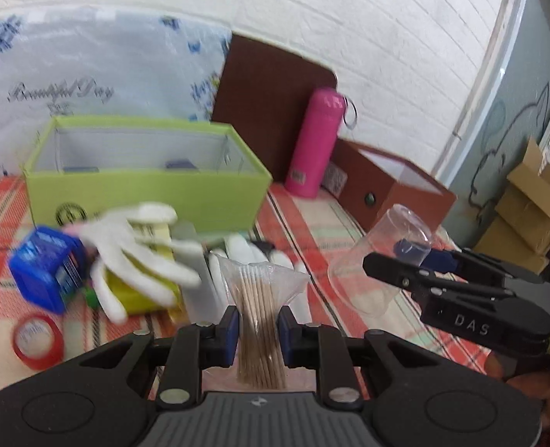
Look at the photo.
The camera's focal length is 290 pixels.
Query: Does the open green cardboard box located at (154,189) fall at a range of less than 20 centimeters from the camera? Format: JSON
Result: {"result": false}
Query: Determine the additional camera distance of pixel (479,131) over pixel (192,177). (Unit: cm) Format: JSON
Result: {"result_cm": 46.0}
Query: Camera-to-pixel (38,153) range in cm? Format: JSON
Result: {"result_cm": 22.4}
